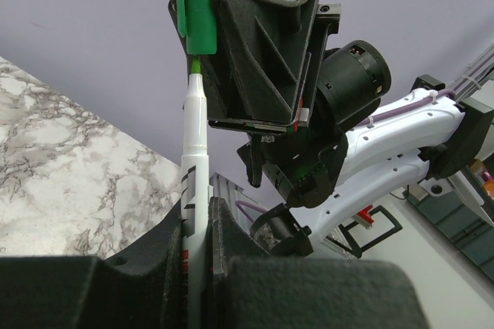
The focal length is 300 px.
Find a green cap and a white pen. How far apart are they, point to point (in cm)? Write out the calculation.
Green cap: pixel (196, 20), depth ~ 10.4 cm
White pen: pixel (194, 157), depth ~ 11.0 cm
Difference in the image plane ~ 4.8 cm
Depth difference = 11.0 - 10.4 = 0.6 cm
Straight-line distance = sqrt(difference in the image plane**2 + depth difference**2) = sqrt(4.8**2 + 0.6**2) = 4.8 cm
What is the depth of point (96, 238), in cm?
38.5
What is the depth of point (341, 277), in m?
0.033
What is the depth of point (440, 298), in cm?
196.8
